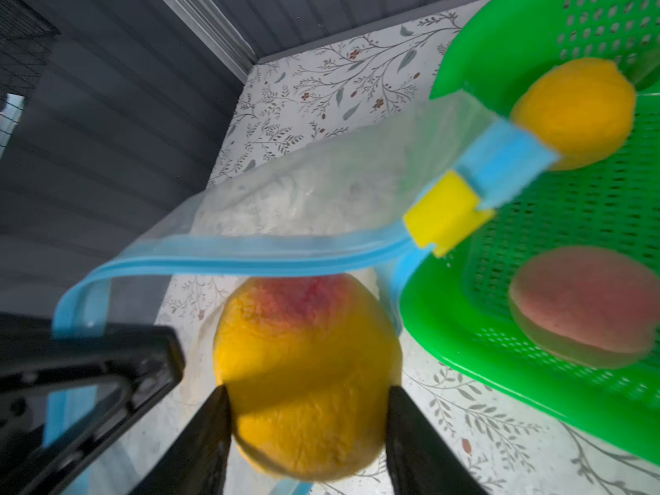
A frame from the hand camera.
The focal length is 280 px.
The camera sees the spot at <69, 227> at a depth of 0.41 m.
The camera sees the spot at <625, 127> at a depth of 0.19 m.
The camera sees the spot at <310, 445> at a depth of 0.08 m.
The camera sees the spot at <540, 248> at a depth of 0.24 m.
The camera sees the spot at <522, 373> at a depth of 0.15 m.
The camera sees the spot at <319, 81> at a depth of 0.45 m.
